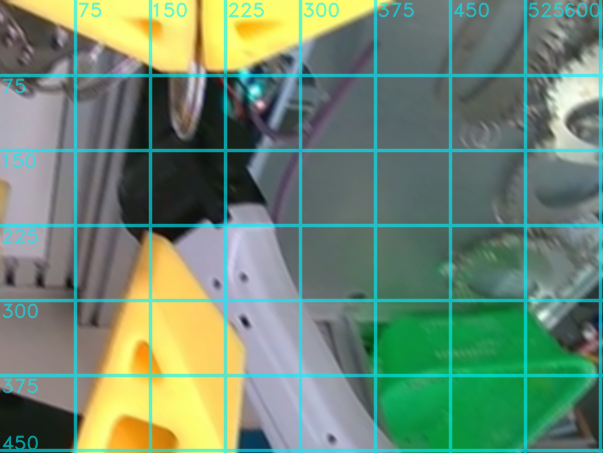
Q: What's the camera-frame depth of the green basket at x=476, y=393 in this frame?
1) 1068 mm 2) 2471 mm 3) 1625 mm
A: 1) 1068 mm
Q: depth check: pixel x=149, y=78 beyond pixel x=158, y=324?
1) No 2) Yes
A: 2) Yes
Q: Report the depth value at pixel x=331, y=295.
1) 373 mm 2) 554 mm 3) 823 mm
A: 3) 823 mm
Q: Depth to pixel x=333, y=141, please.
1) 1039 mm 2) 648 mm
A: 2) 648 mm
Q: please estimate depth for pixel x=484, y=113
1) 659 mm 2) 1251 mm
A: 1) 659 mm
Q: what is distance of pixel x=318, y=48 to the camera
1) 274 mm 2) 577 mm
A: 2) 577 mm
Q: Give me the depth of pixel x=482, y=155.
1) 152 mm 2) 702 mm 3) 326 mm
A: 2) 702 mm
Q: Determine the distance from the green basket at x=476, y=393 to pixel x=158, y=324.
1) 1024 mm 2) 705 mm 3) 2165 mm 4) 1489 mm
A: 1) 1024 mm
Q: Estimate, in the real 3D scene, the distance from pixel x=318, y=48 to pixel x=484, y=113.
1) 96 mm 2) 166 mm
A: 2) 166 mm
